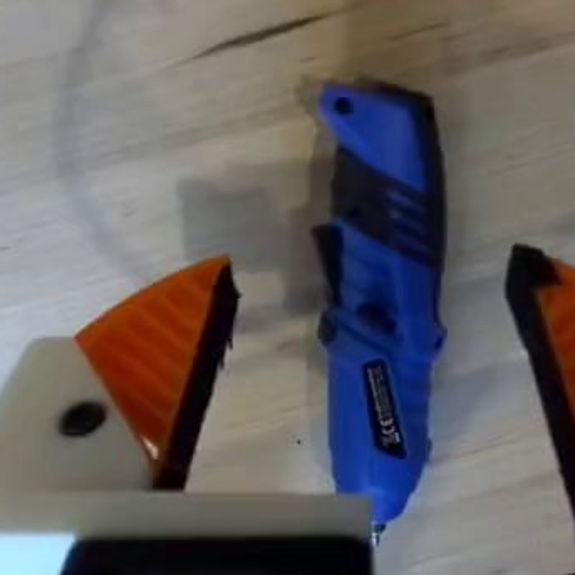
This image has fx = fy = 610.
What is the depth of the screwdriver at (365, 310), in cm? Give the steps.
Real span ≈ 4.6 cm
Endpoints: (326, 310), (438, 310)
Apparent span = 438 − 326 = 112 px
Distance = focal length × real span / apparent span = 610 × 4.6 / 112 = 25.1 cm
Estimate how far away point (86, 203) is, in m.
0.250
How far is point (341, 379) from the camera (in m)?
0.253
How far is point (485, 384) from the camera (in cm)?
30.4
